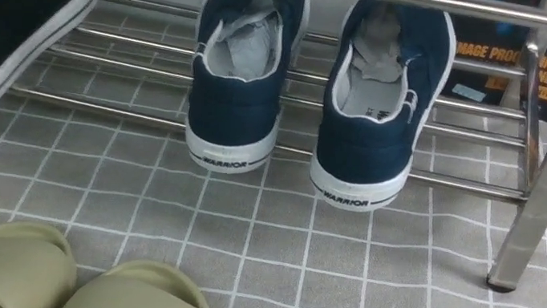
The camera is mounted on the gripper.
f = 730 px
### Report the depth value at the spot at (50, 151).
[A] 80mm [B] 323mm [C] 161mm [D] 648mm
D

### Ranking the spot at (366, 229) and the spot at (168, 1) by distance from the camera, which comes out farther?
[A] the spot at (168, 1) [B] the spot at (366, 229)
A

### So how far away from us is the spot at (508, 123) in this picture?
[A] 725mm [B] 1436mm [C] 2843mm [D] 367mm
A

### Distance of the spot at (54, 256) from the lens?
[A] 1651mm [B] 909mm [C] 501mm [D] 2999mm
C

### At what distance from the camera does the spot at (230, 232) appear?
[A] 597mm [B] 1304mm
A

